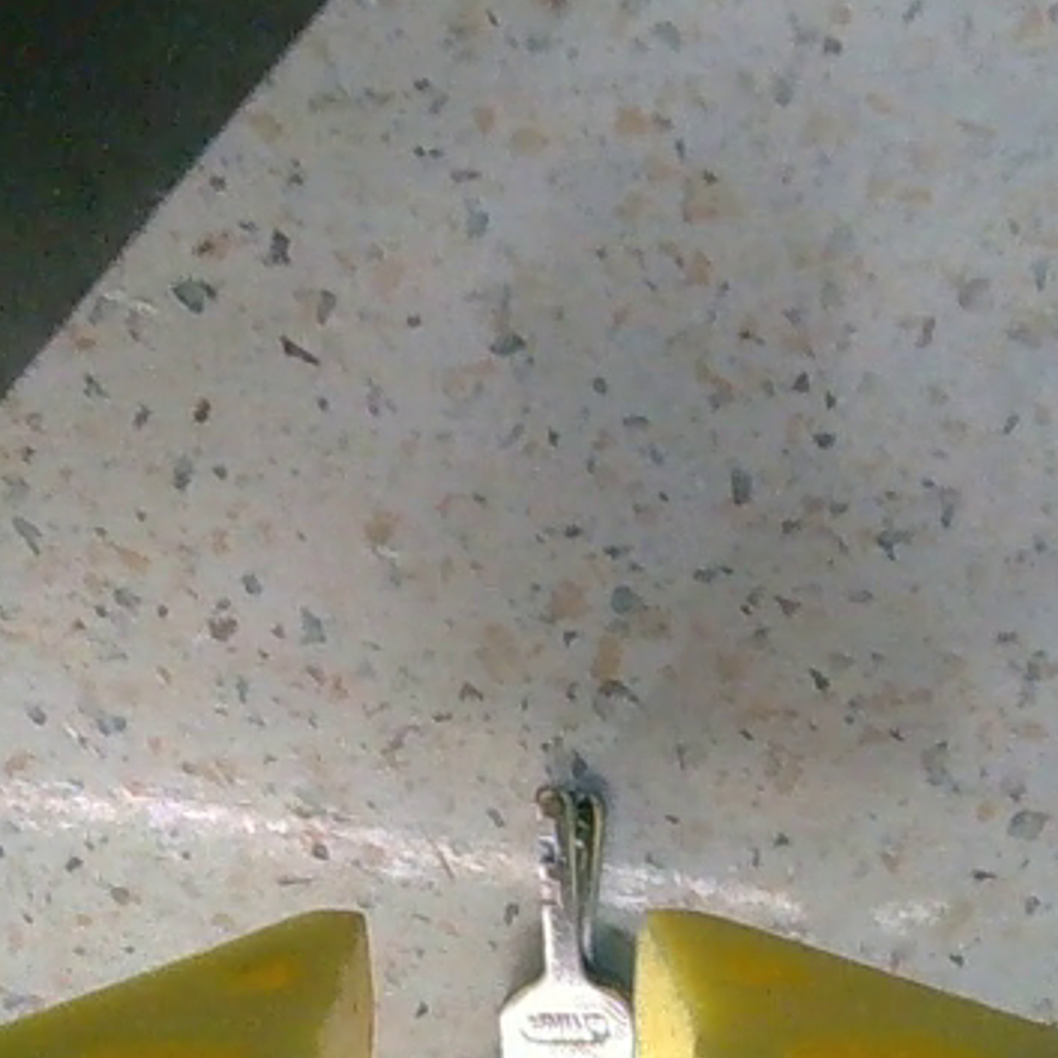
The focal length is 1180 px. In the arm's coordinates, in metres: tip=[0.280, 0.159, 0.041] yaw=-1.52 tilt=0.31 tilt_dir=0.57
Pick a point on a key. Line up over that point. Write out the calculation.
Key: pixel (570, 1053)
Going straight down, the gripper lands at: (546, 803)
Error right in the picture ≈ 0.003 m
Error up in the picture ≈ -0.029 m
Picture right, in the arm's axes = (cos(yaw), sin(yaw)) = (cos(-1.52), sin(-1.52)) = (0.051, -0.999)
Picture up, in the arm's axes = (-sin(yaw), cos(yaw)) = (0.999, 0.051)
Move = error right × picture right + error up × picture up = 0.003 × (0.051, -0.999) + (-0.029) × (0.999, 0.051) = (-0.029, -0.004) m
Goal = tip + move = (0.280, 0.159) + (-0.029, -0.004) = (0.251, 0.155) m
Length of the move = √((-0.029)² + (-0.004)²) = 0.029 m
Lined up already (within 0.02 m)? 0.029 ≥ 0.02, so no
